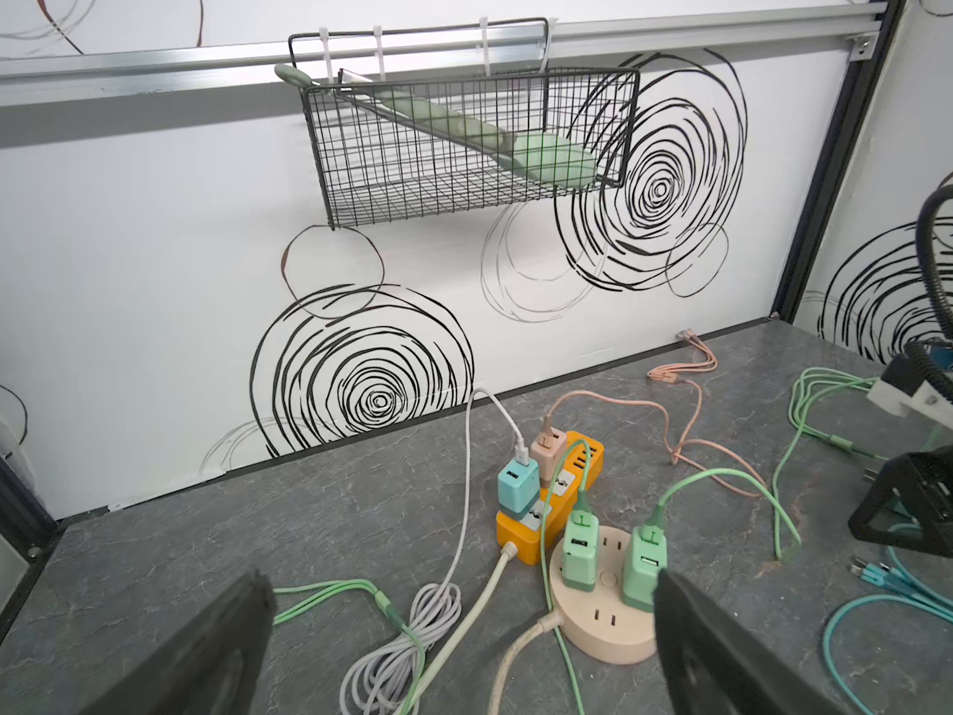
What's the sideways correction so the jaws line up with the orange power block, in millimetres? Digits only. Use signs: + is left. -53
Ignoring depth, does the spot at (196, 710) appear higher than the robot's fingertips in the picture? no
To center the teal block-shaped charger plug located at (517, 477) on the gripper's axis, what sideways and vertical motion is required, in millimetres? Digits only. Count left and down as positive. -57, 188
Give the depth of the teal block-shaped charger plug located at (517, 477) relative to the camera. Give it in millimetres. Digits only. 395
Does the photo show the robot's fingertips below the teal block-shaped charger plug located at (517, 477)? yes
